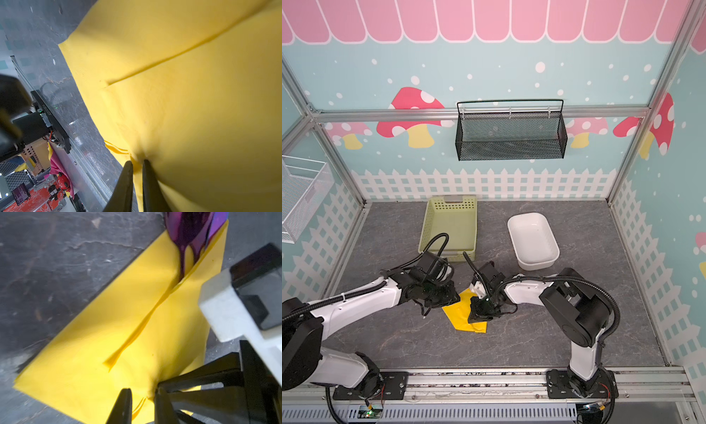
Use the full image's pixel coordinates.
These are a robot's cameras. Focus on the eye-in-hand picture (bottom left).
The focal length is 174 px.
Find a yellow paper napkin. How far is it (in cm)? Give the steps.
Location: (119, 324)
Opposite edges: (68, 415), (221, 261)
Size in the image = sqrt((221 - 68)^2 + (415 - 261)^2) = 217 px
Real size ≈ 17.6 cm
Depth = focal length * real size / size in the image = 174 * 17.6 / 217 = 14.1 cm
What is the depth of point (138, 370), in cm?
15.3
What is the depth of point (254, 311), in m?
0.085
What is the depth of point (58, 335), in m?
0.117
